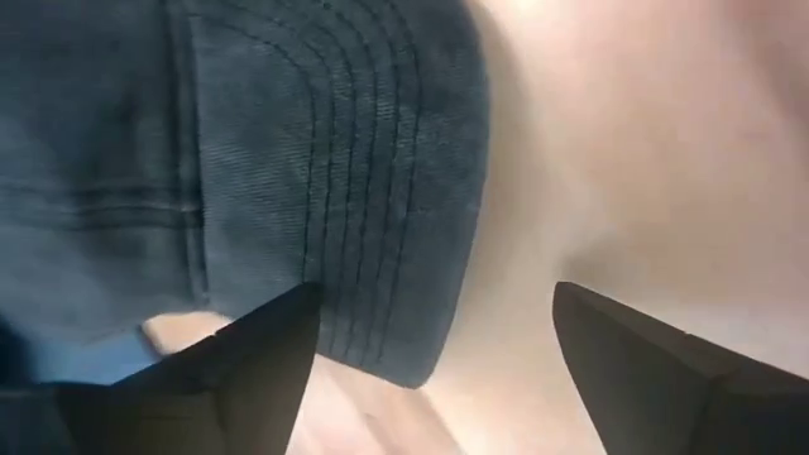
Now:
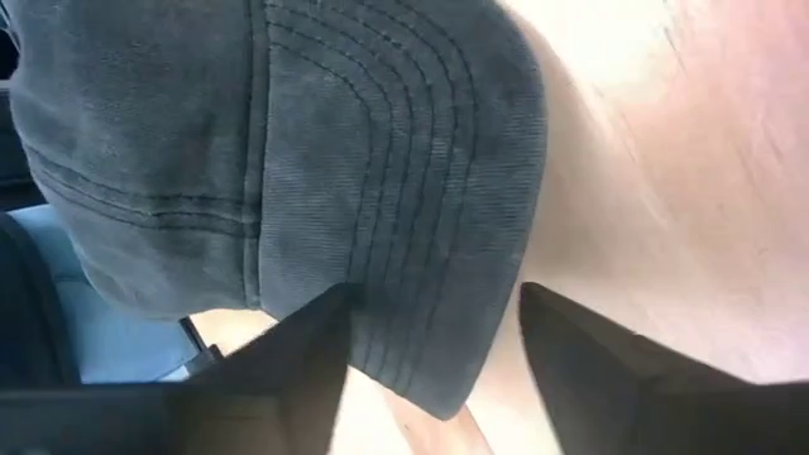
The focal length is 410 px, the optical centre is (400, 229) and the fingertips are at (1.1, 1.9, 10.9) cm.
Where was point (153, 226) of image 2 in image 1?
[77, 227]
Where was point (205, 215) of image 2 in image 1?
[138, 208]
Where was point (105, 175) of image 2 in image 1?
[12, 174]
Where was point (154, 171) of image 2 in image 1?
[73, 164]
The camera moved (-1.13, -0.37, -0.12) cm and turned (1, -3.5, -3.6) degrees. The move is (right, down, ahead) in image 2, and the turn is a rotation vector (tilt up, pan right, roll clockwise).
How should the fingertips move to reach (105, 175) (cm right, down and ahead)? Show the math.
In image 1: (12, 174)
Lens distortion: small
Corrected for the turn = (12, 174) rotated by (-1, 3.5, 3.6) degrees = (61, 162)
Shift in x = 61 - 105 = -44 px
Pixels from centre = 61 - 400 = -339 px
Depth = (focal length * move right - pixels from centre * move ahead) / shift = (410 * (-1.13) - (-339) * (-0.12)) / (-44) = (-463.3 - 40.68) / (-44) = -503.98 / (-44) = 11.5 cm
Right of the camera = (x - centre x) * depth / focal length = (105 - 400) * 11.5 / 410 = -8.3 cm
Down from the camera = (y - centre y) * depth / focal length = (175 - 229) * 11.5 / 410 = -1.5 cm
From the fingertips = (right, down, depth) - fingertips = (-8.3, -1.5, 11.5) - (1.1, 1.9, 10.9) = (-9.4, -3.4, 0.6) cm
Between the fingers? no
